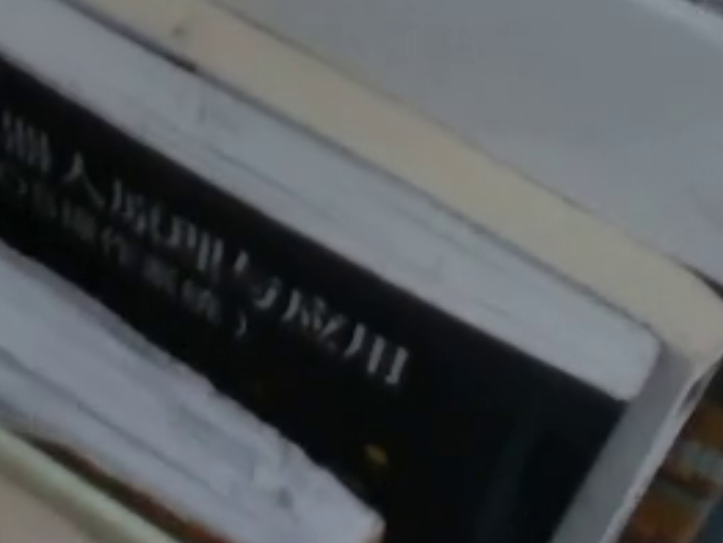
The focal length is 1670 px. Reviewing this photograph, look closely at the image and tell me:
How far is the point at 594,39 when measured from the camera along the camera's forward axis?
0.242m

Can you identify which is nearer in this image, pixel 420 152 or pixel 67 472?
pixel 67 472

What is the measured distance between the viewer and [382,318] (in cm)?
26.8

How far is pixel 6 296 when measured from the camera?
0.222 metres

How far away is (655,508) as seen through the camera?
32.3 cm

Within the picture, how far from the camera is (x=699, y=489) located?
1.036 feet

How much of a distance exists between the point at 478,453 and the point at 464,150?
53mm

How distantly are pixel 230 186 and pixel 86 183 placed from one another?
32mm

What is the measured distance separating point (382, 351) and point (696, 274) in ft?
0.169

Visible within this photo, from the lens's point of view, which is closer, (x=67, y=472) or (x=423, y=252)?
(x=67, y=472)

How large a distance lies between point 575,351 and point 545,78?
4.3cm

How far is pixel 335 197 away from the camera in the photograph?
10.41 inches

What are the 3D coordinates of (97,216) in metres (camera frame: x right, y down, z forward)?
(-0.045, -0.009, 0.288)

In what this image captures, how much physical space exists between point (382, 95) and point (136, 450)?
0.086 meters

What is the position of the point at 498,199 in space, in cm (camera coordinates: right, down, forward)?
(2.2, -1.1, 26.8)

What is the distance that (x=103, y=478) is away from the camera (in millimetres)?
210

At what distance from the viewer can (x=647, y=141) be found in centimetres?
25.1

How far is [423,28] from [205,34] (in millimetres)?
39

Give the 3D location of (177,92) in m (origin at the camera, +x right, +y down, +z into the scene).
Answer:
(-0.030, -0.029, 0.270)

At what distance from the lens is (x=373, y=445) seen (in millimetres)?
298
